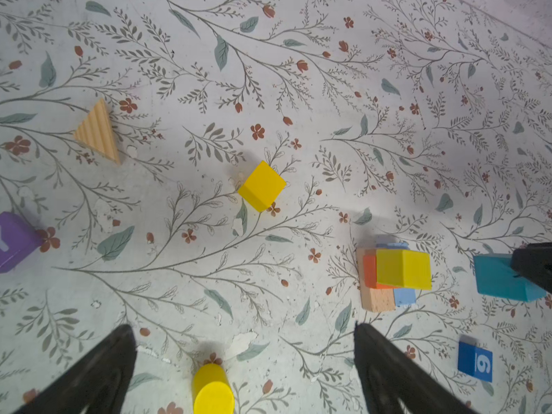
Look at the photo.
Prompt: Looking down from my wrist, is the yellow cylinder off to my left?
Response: Yes

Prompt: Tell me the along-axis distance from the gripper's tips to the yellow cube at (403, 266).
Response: 0.091m

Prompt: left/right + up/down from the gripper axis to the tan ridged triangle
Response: 0.125m to the left / 0.050m up

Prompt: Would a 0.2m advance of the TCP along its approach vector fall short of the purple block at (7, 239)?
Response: No

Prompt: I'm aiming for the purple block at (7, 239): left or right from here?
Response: Left

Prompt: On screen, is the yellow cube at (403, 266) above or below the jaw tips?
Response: Above

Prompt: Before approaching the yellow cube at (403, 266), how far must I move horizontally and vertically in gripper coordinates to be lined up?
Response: 0.134m to the right / 0.044m down

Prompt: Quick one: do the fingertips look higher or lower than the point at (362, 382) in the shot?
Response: Higher

